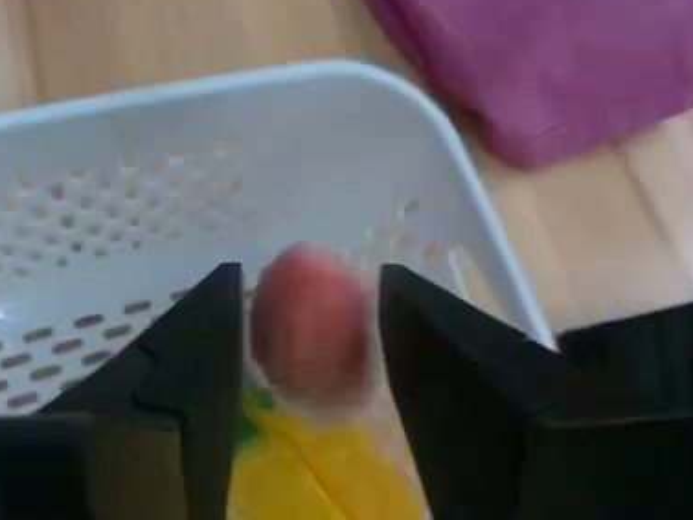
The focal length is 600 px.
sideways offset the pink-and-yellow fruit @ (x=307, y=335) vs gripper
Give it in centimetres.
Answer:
left by 0.4
